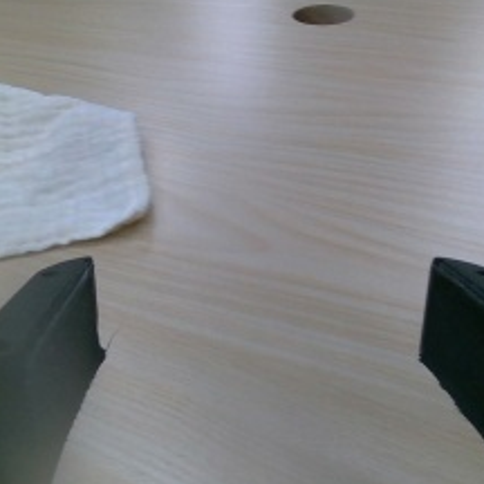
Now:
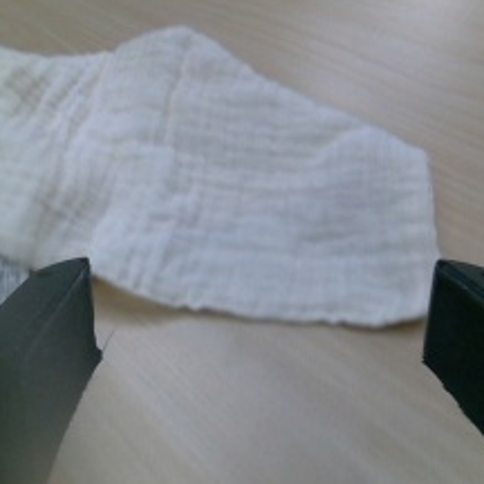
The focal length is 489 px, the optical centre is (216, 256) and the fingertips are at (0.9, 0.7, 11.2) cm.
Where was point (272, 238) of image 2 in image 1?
[11, 197]
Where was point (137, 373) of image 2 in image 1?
out of view
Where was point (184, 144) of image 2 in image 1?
out of view
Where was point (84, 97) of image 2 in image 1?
out of view
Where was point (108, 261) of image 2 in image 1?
out of view
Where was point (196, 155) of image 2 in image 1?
out of view
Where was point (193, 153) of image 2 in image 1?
out of view
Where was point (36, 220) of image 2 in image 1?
out of view
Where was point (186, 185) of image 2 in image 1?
out of view
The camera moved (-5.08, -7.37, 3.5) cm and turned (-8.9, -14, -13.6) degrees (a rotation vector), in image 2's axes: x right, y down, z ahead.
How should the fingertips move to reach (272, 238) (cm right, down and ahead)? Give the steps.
In image 1: (11, 197)
Lens distortion: small
Without the rotation = (11, 197) rotated by (8.9, 14, 13.6) degrees = (163, 93)
Parallax in y = 93 − 238 = -145 px
Pixels from centre = 93 − 256 = -163 px
Depth = (focal length × move down − pixels from centre × move ahead) / parallax = (489 × (-7.37) − (-163) × 3.5) / (-145) = (-3603.93 − (-570.5)) / (-145) = -3033.43 / (-145) = 20.9 cm
Right of the camera = (x − centre x) × depth / focal length = (272 − 216) × 20.9 / 489 = 2.4 cm
Down from the camera = (y − centre y) × depth / focal length = (238 − 256) × 20.9 / 489 = -0.8 cm
Offset = (right, down, depth) − fingertips = (2.4, -0.8, 20.9) − (0.9, 0.7, 11.2) = (1.5, -1.5, 9.7) cm
Would closing now pinch that exact spot? no
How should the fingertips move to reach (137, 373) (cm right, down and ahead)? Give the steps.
In image 1: out of view, so can't triangulate
Depth by eye ≈ 17.6 cm
Right of the camera = (x − centre x) × depth / focal length = (137 − 216) × 17.6 / 489 = -2.8 cm
Down from the camera = (y − centre y) × depth / focal length = (373 − 256) × 17.6 / 489 = 4.2 cm
Offset = (right, down, depth) − fingertips = (-2.8, 4.2, 17.6) − (0.9, 0.7, 11.2) = (-3.7, 3.5, 6.4) cm
Would closing now pinch that exact spot? no
